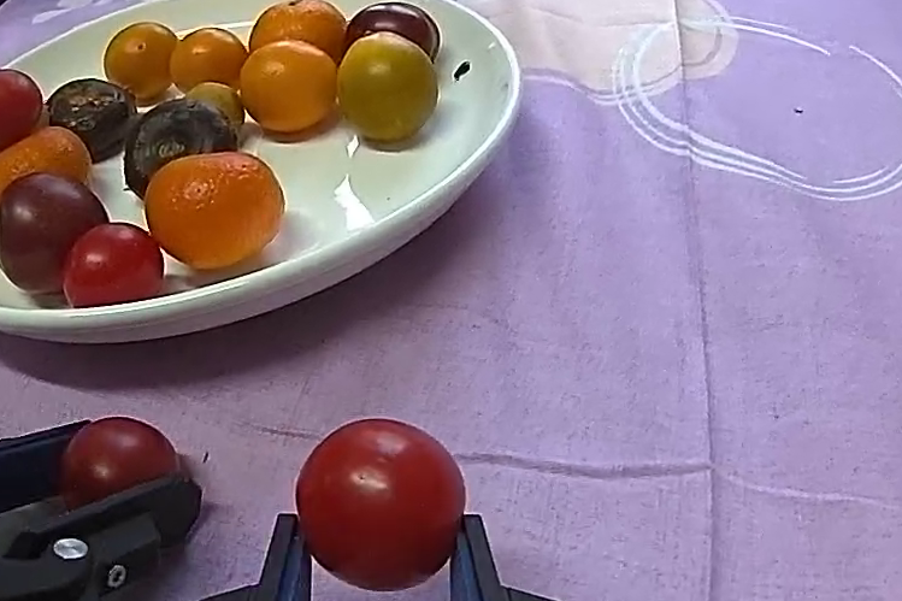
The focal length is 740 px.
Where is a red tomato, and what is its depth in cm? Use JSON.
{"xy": [379, 495], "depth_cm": 10.9}
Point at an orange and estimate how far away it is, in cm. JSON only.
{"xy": [212, 212], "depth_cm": 20.8}
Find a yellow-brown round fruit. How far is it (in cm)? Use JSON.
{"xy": [387, 82], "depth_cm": 25.7}
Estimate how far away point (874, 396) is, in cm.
17.8
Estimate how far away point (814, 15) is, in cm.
32.4
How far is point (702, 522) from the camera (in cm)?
16.7
